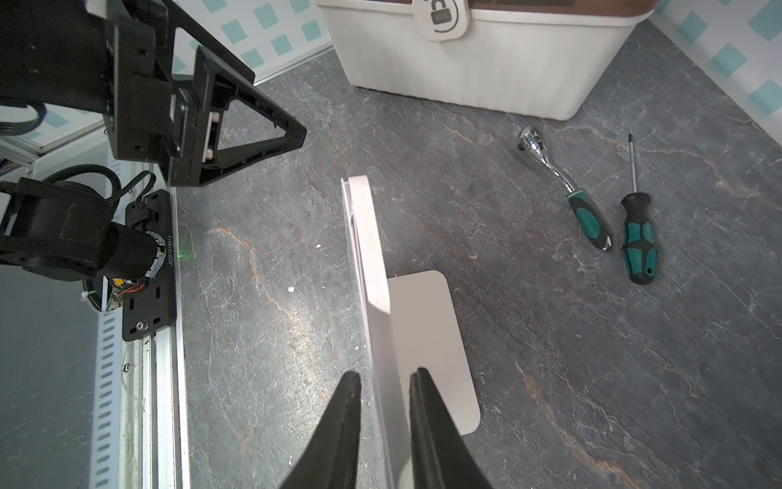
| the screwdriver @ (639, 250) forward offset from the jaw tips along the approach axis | 6.7 inches |
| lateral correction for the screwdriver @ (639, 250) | right |
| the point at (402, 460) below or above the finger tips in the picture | below |
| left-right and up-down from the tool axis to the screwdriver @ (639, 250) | 9.7 inches to the right, then 1.6 inches down |
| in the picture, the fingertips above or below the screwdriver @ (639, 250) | below |
